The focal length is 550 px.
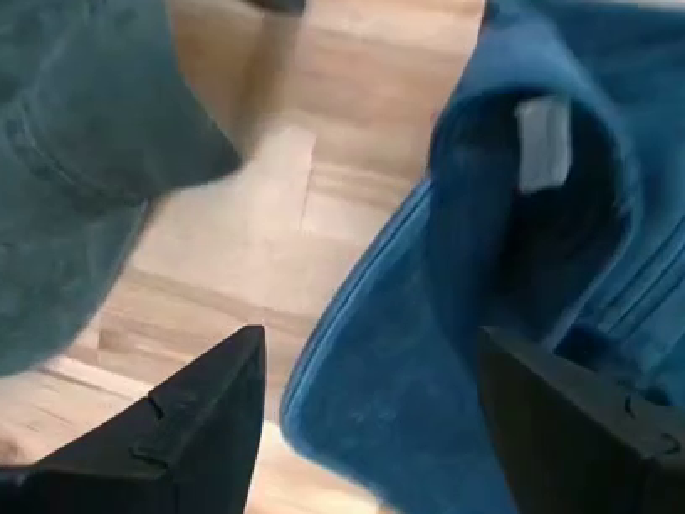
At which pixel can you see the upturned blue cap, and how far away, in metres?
[618, 202], 0.156 metres

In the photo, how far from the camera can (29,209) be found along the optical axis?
0.618 ft

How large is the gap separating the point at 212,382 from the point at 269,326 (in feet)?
0.493

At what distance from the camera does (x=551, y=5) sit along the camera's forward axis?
0.578 ft

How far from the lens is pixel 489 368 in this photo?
0.098 metres

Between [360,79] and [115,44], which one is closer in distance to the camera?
[115,44]

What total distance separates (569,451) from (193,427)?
0.049m

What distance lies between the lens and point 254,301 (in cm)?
22.7

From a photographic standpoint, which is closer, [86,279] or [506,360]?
[506,360]

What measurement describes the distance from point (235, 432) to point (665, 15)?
17.7cm

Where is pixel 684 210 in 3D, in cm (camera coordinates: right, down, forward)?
(10.2, -1.4, 16.4)

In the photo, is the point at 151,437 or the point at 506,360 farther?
the point at 506,360

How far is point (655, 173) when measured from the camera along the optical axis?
16.6 cm

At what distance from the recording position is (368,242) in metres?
0.212

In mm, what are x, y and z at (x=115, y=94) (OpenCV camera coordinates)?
(-71, -50, 166)

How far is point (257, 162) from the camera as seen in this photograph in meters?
0.214

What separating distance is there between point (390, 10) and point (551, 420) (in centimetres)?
15.9

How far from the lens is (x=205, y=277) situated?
0.754ft
